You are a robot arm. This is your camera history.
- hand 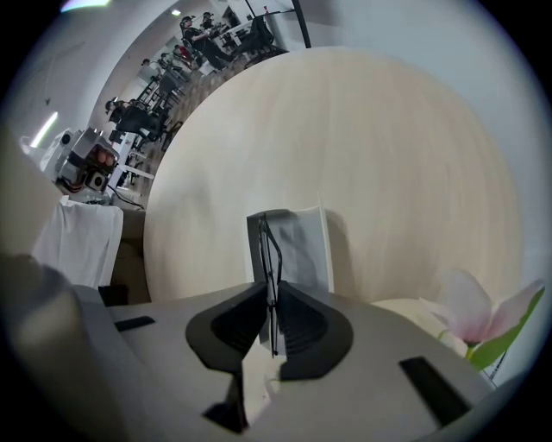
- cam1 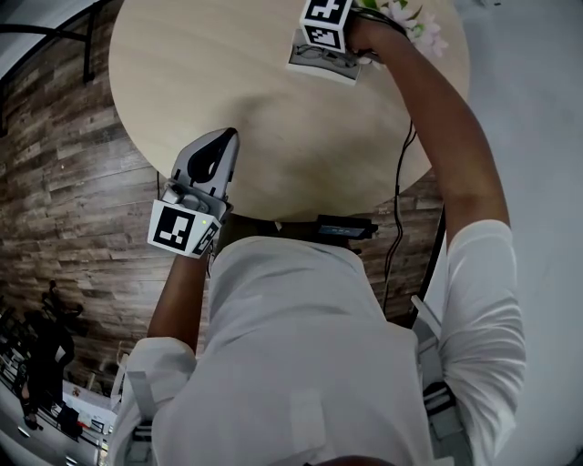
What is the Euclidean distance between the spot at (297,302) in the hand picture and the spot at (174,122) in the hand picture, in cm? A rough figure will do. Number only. 260
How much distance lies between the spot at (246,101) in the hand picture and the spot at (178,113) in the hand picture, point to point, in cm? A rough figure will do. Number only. 240
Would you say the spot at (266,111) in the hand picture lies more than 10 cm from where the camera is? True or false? true
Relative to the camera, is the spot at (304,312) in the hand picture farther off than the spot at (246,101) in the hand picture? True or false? false
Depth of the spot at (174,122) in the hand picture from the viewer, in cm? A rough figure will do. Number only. 146
